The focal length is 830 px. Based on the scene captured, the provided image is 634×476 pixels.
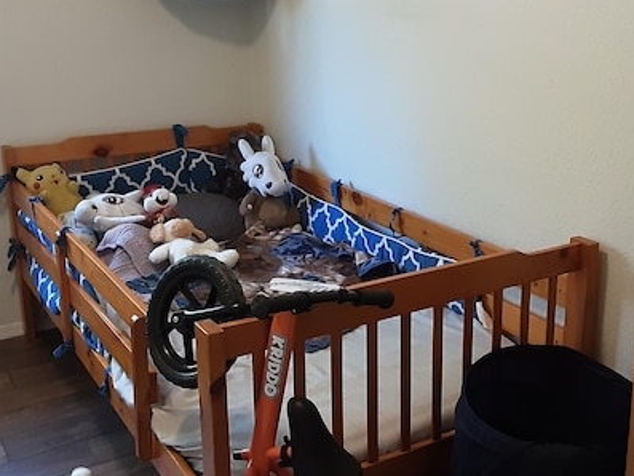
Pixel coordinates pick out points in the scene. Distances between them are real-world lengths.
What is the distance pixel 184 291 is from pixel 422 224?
2.98 feet

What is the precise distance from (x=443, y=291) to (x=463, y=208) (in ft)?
1.99

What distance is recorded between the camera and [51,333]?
3301 millimetres

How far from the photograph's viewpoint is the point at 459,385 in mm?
1933

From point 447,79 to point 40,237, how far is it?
1.43m

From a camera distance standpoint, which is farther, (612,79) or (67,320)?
(67,320)

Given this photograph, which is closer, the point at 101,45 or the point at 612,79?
the point at 612,79

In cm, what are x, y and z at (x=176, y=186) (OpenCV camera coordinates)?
(-55, -20, 329)

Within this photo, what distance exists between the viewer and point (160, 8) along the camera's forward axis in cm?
326

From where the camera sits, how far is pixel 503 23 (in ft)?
6.66

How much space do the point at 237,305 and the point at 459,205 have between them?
956mm

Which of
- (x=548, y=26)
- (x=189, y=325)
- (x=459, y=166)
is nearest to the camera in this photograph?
(x=189, y=325)

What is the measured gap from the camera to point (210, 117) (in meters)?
3.45

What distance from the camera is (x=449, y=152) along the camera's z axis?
7.54ft

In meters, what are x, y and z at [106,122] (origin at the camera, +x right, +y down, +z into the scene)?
(-0.82, -0.45, 3.26)

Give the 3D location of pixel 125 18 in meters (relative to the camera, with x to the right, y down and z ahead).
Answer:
(-0.73, -0.84, 3.21)

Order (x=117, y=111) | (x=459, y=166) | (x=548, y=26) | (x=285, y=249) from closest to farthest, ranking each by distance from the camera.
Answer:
(x=548, y=26), (x=459, y=166), (x=285, y=249), (x=117, y=111)

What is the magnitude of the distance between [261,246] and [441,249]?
732 mm

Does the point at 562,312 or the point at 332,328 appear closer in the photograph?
the point at 332,328

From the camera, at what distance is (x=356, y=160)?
2.81 m

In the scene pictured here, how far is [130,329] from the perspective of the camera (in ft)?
5.86

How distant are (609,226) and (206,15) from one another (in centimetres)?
206

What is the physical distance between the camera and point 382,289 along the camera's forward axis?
1.60 meters
